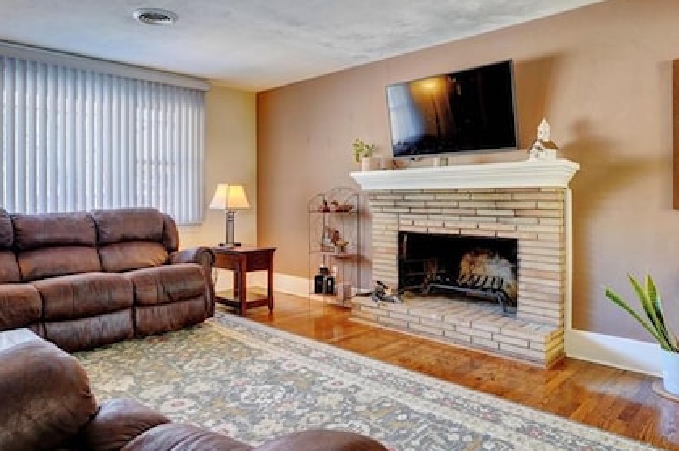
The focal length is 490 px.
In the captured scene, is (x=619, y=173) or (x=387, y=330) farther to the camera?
(x=387, y=330)

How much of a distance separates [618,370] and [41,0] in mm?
4370

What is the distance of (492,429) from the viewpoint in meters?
2.35

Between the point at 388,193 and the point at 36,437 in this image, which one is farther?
the point at 388,193

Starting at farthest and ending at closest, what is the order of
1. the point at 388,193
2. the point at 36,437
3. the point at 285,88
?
the point at 285,88 → the point at 388,193 → the point at 36,437

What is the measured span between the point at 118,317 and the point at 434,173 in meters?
2.63

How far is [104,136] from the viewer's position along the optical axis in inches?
177

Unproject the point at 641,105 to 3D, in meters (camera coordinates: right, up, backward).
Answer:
(1.88, 0.75, -3.09)

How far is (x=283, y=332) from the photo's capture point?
3859 millimetres

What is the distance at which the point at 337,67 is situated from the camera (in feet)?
15.6

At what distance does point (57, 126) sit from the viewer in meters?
4.22

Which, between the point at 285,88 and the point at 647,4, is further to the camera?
the point at 285,88

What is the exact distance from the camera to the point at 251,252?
14.1 feet

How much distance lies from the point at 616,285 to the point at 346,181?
100 inches

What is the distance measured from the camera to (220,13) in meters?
3.27

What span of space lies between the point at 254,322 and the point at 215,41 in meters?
2.37

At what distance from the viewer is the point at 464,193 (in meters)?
3.88

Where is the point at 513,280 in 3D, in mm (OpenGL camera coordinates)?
(1370, -427, -3949)

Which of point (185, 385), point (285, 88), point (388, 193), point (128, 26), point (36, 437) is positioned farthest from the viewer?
point (285, 88)

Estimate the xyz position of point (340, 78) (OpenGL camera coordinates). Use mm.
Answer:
(3, 1516, -4912)

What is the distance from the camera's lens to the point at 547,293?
3434 millimetres

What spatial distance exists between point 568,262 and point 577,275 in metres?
0.10

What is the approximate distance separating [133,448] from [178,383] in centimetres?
166
